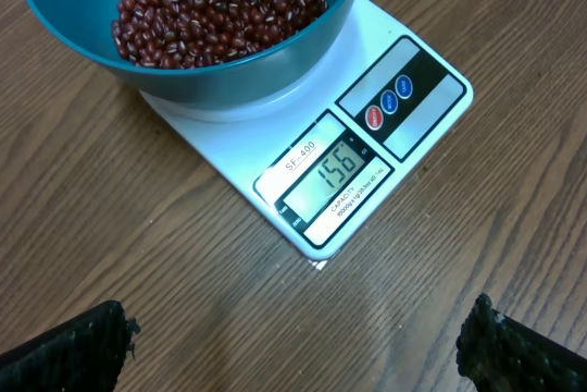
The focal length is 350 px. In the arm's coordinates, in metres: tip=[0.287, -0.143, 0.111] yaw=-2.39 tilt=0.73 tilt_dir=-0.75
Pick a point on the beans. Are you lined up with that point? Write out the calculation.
Beans: at (213, 26)
Where the gripper would land, going straight down: (312, 307)
Offset right in the image ≈ -0.054 m
Offset up in the image ≈ 0.152 m
Image right, in the arm's axes = (cos(yaw), sin(yaw)) = (cos(-2.39), sin(-2.39)) = (-0.731, -0.683)
Image up, in the arm's axes = (-sin(yaw), cos(yaw)) = (0.683, -0.731)
Move = offset right × image right + offset up × image up = -0.054 × (-0.731, -0.683) + 0.152 × (0.683, -0.731) = (0.143, -0.074) m
Target = tip + move = (0.287, -0.143) + (0.143, -0.074) = (0.430, -0.217) m
Length of the move = √(0.143² + (-0.074)²) = 0.161 m
Lined up (within 0.02 m)? 0.161 ≥ 0.02, so no
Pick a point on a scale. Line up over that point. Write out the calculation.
Scale: at (414, 103)
Where the gripper would land, going straight down: (312, 307)
Offset right in the image ≈ 0.064 m
Offset up in the image ≈ 0.123 m
Image right, in the arm's axes = (cos(yaw), sin(yaw)) = (cos(-2.39), sin(-2.39)) = (-0.731, -0.683)
Image up, in the arm's axes = (-sin(yaw), cos(yaw)) = (0.683, -0.731)
Move = offset right × image right + offset up × image up = 0.064 × (-0.731, -0.683) + 0.123 × (0.683, -0.731) = (0.037, -0.134) m
Target = tip + move = (0.287, -0.143) + (0.037, -0.134) = (0.324, -0.277) m
Length of the move = √(0.037² + (-0.134)²) = 0.139 m
Lined up already (within 0.02 m)? 0.139 ≥ 0.02, so no
